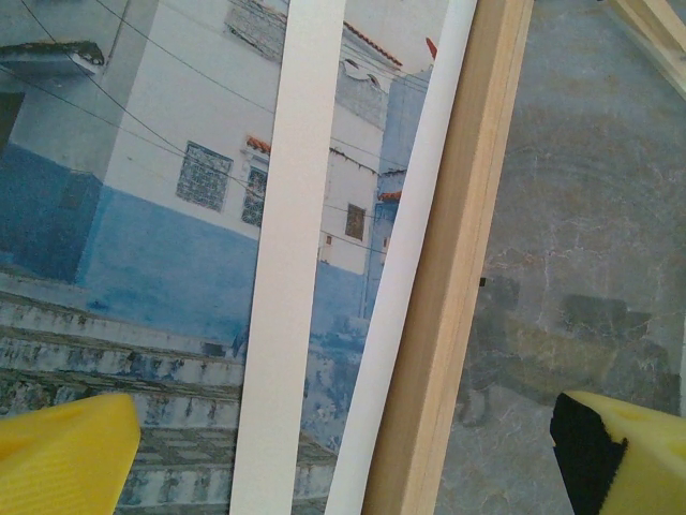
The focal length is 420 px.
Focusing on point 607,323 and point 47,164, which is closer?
point 47,164

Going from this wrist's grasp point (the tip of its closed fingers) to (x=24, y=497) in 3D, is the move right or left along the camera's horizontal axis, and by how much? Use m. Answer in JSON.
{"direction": "left", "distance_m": 0.050}

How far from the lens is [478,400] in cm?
22.4

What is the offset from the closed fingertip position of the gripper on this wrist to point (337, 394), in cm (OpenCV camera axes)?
(-0.1, 2.2, 8.2)

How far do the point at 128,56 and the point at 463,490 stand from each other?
0.245 m

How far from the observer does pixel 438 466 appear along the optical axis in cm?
17.5

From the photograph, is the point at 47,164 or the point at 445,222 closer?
the point at 47,164

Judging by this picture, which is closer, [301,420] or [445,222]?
[301,420]

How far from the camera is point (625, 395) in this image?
0.996 ft

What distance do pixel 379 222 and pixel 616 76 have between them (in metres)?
0.240

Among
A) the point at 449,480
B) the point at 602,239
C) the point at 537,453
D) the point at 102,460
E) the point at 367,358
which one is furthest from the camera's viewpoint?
the point at 602,239

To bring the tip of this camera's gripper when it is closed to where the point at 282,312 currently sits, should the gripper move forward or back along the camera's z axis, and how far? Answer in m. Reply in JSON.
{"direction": "forward", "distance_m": 0.070}

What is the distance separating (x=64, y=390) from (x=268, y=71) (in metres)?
0.130

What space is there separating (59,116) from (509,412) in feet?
0.818

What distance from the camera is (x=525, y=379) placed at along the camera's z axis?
0.244 meters

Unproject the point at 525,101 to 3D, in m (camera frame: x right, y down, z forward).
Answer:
(0.110, -0.092, 0.245)

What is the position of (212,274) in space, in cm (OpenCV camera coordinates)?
(-4.5, 0.6, 15.0)

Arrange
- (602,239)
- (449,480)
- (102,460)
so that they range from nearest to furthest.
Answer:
1. (102,460)
2. (449,480)
3. (602,239)

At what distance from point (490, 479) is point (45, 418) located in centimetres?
22.4

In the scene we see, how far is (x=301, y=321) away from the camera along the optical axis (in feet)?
0.551

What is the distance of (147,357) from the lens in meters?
0.139

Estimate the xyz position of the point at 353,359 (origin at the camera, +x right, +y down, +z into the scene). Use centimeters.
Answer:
(0.7, 4.3, 18.0)

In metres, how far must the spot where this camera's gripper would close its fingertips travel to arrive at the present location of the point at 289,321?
0.075

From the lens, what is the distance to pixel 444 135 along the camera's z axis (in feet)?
0.672

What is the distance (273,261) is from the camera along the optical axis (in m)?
0.162

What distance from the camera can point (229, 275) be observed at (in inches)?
6.05

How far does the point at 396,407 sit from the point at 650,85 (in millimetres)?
325
